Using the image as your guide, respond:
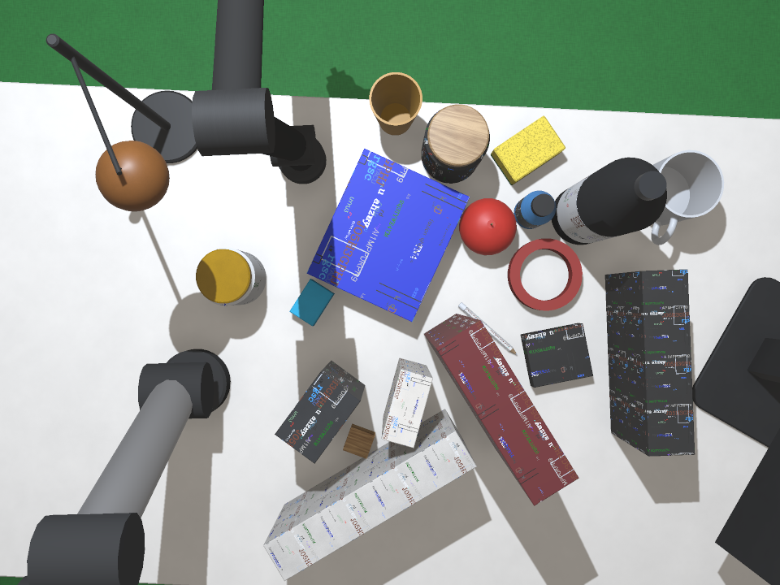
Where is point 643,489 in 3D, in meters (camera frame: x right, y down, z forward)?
(0.376, 0.292, 1.126)

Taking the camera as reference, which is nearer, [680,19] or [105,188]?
[105,188]

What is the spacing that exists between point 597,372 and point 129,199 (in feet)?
2.34

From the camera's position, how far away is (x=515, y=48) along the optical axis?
2003mm

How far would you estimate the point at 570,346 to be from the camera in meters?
1.10

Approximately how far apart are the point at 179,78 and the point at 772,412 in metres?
1.61

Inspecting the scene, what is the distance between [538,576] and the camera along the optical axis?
112.5 cm

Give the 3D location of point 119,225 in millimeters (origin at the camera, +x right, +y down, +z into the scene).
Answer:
(-402, -100, 1129)

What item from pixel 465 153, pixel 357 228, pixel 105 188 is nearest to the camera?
pixel 105 188

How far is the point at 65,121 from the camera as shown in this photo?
1.13 meters

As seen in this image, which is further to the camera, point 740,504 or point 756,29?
point 756,29

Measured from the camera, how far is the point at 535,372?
1097mm

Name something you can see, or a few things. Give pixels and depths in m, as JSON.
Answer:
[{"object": "sponge", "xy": [527, 150], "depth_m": 1.088}, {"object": "box", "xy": [406, 403], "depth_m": 0.948}]

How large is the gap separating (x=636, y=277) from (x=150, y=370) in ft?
2.12

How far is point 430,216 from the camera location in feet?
3.50

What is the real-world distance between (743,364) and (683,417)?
0.22m

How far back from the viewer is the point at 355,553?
1126 mm

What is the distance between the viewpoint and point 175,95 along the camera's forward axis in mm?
1115
